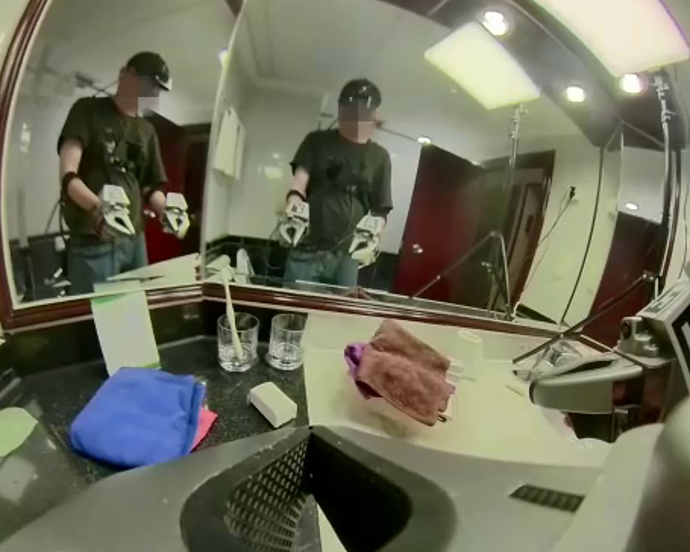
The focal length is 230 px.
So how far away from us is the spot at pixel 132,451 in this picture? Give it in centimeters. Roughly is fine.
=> 14 centimeters
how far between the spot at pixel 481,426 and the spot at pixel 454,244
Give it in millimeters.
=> 1922 millimeters
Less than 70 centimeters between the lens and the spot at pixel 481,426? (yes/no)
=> yes
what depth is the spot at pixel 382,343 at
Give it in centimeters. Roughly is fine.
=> 38 centimeters
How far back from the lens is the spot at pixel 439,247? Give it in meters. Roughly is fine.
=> 2.02 meters
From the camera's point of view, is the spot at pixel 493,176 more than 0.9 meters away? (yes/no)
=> yes
